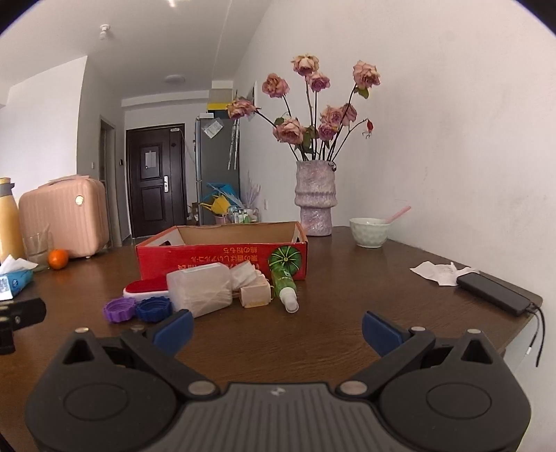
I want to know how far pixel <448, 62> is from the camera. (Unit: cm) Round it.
around 41cm

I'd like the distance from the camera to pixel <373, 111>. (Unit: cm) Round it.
around 75cm

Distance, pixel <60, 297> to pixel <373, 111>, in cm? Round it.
around 102cm

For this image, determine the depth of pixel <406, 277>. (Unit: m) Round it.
around 0.46m

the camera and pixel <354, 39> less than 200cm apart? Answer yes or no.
yes

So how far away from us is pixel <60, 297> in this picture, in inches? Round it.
around 14in

